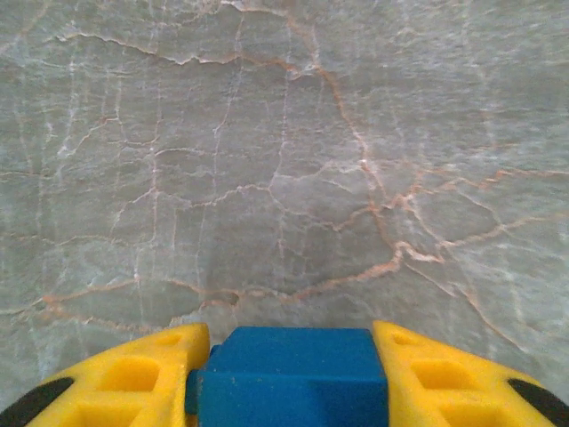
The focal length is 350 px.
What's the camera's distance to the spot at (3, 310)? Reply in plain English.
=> The depth at the spot at (3, 310) is 12.8 cm.
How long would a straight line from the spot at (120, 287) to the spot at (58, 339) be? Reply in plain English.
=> Measured in 3D, the distance from the spot at (120, 287) to the spot at (58, 339) is 3.1 cm.
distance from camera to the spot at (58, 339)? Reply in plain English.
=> By my estimate, the spot at (58, 339) is 12.3 cm from the camera.
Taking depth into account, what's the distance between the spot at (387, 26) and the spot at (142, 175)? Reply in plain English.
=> As the crow flies, the spot at (387, 26) to the spot at (142, 175) is 9.6 cm.
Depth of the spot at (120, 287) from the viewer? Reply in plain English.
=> The spot at (120, 287) lies at roughly 12.1 cm from the camera.
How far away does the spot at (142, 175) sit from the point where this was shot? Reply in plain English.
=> From the viewpoint of this photo, the spot at (142, 175) is 12.2 cm away.
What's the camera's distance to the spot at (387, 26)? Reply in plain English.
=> In camera coordinates, the spot at (387, 26) has a depth of 11.1 cm.
